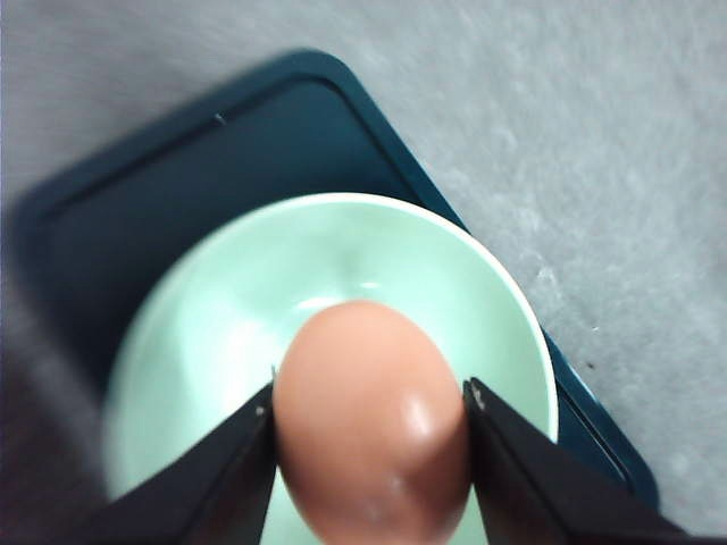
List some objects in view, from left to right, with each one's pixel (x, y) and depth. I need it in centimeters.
dark blue tray: [94, 239], 20.8 cm
light green bowl: [212, 332], 18.2 cm

